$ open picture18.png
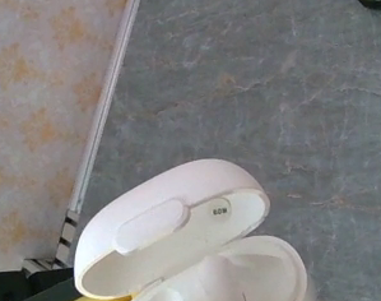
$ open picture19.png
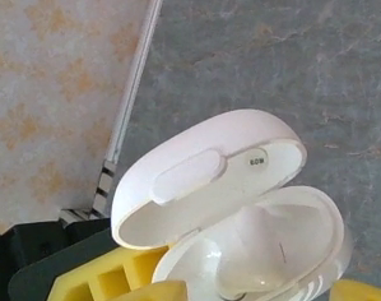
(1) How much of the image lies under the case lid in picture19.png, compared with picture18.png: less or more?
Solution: more
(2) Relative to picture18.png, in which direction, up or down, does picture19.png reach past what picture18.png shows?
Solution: down
